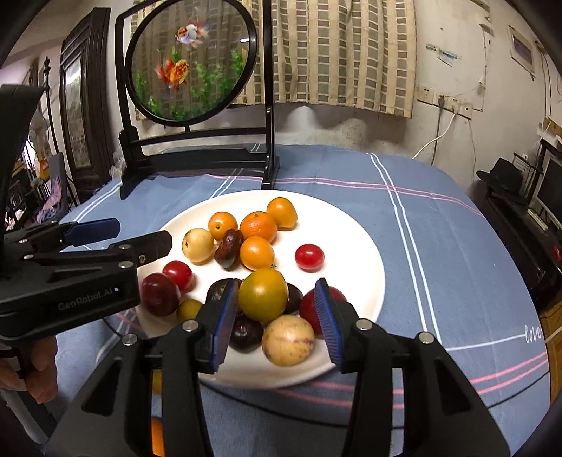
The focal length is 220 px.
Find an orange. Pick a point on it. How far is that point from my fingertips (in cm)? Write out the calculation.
Where the fingertips would meet: pixel (280, 289), depth ≈ 12.9 cm
Orange: pixel (260, 224), depth ≈ 24.0 cm
Ahead = object depth − fingertip depth = 24.0 − 12.9 = 11.1 cm
Right of the fingertips ≈ -2.1 cm
Down from the fingertips ≈ -4.2 cm
Total distance = √(ahead² + right² + down²) = √(11.1² + (-2.1)² + (-4.2)²) = 12.1 cm
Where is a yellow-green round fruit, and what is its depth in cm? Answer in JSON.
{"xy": [264, 292], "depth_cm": 14.7}
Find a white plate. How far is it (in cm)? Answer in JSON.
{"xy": [352, 267], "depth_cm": 21.7}
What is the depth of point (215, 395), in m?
0.127
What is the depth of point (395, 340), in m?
0.070
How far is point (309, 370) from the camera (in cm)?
12.2
